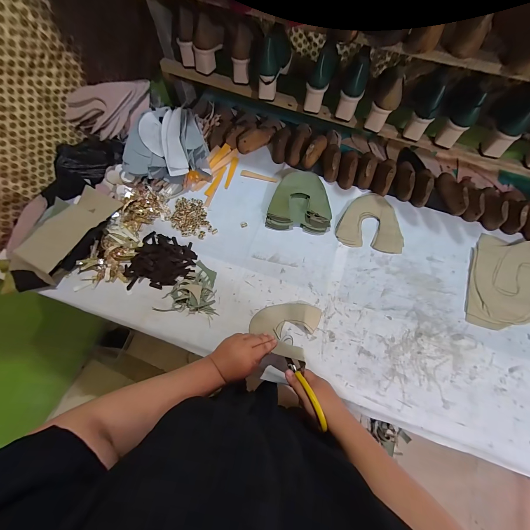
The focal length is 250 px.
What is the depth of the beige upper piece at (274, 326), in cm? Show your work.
Opposite edges: (255, 313), (312, 333)
Real span ≈ 13.4 cm
Span in the image = √((312 − 255)² + (333 − 313)²) = 60 px
Distance from the camera = focal length × real span ÷ span in the image = 250 × 13.4 ÷ 60 = 55.8 cm
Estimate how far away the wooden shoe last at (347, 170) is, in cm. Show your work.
Opposite edges: (351, 150), (343, 189)
Real span ≈ 11.8 cm
Span in the image = √((351 − 343)² + (189 − 150)²) = 40 px
Distance from the camera = focal length × real span ÷ span in the image = 250 × 11.8 ÷ 40 = 73.8 cm
